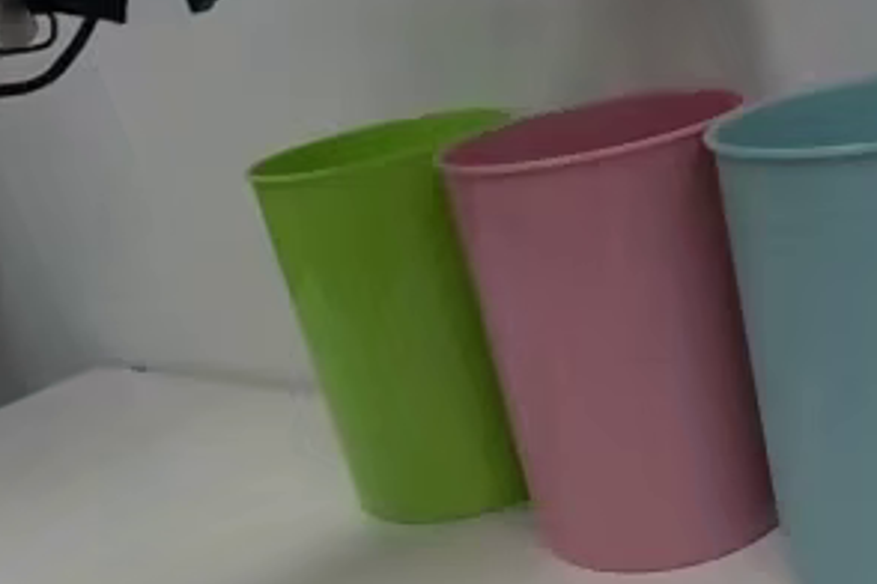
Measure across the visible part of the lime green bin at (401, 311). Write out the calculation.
Physical size ≈ 23.6 cm
Opposite edges: (376, 126), (443, 523)
Size in the image = √((443 − 376)² + (523 − 126)²) = 403 px
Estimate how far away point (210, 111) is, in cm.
83.4
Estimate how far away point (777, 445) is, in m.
0.49
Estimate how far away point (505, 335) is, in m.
0.54
